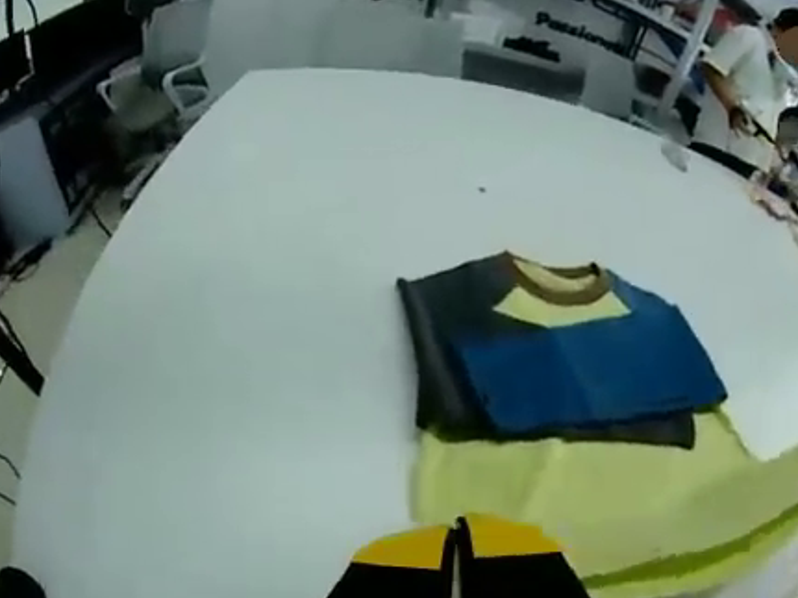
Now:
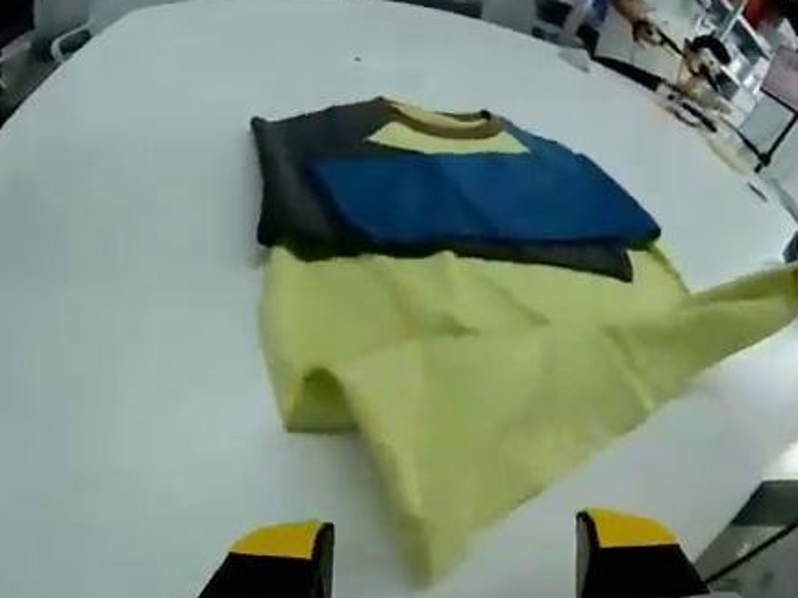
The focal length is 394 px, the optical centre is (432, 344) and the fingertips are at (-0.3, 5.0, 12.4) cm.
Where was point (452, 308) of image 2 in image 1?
[552, 487]
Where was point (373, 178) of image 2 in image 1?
[503, 361]
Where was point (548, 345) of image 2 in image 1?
[621, 525]
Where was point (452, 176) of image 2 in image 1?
[566, 354]
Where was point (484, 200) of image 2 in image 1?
[589, 379]
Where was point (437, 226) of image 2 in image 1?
[550, 413]
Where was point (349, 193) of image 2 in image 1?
[484, 379]
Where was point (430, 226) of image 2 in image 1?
[545, 414]
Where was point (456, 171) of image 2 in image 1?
[569, 347]
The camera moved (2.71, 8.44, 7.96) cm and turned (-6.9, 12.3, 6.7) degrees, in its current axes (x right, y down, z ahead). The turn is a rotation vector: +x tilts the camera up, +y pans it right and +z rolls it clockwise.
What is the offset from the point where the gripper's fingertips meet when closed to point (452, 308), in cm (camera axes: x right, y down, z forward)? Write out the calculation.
Match in image 1: (552, 487)
Lens distortion: too large to triangulate
Depth ~ 21.4 cm
Right of the camera = (x - centre x) * depth / focal length = (452 - 432) * 21.4 / 394 = 1.1 cm
Down from the camera = (y - centre y) * depth / focal length = (308 - 344) * 21.4 / 394 = -2.0 cm
Offset = (right, down, depth) - fingertips = (1.1, -2.0, 21.4) - (-0.3, 5.0, 12.4) = (1.4, -7.0, 9.0) cm
Between the fingers? no
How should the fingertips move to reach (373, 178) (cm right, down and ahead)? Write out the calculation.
Match in image 1: (503, 361)
Lens distortion: too large to triangulate
Depth ~ 24.8 cm
Right of the camera ~ -4.1 cm
Down from the camera ~ -11.2 cm
Offset = (right, down, depth) - fingertips = (-4.1, -11.2, 24.8) - (-0.3, 5.0, 12.4) = (-3.8, -16.2, 12.4) cm
Between the fingers? no
